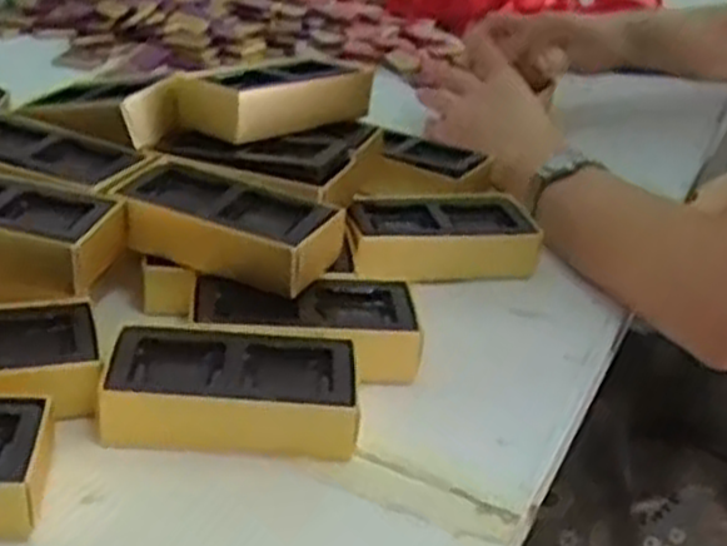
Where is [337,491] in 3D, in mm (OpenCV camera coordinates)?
(-11, 95, 432)

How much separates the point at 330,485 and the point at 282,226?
0.159m

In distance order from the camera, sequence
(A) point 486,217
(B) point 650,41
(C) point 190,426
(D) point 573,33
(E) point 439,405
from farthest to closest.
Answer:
(B) point 650,41
(D) point 573,33
(A) point 486,217
(E) point 439,405
(C) point 190,426

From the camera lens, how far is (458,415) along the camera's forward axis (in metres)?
0.488

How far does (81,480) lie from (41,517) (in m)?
0.030

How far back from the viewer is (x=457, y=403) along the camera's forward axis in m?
0.494

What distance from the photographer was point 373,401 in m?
0.482

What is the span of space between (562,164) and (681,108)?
1.025ft

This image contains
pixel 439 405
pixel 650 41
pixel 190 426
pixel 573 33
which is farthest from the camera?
pixel 650 41

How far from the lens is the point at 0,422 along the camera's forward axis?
0.408 meters

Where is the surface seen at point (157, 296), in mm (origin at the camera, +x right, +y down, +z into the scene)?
(-110, 12, 526)

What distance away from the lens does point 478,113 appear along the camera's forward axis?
779 mm

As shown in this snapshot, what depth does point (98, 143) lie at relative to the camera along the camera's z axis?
0.575 meters

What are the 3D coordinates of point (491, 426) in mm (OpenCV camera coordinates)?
(62, 74, 484)

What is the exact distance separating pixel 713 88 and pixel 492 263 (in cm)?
47.1

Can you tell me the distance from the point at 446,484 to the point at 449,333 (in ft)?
0.341

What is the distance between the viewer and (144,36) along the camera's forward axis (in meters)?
0.930

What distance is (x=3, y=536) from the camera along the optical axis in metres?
0.384

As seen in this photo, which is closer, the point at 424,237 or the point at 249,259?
the point at 249,259

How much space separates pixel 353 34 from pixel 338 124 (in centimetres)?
42.1

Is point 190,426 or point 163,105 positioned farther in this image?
point 163,105

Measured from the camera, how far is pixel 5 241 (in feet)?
1.561

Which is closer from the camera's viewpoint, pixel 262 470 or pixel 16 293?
pixel 262 470
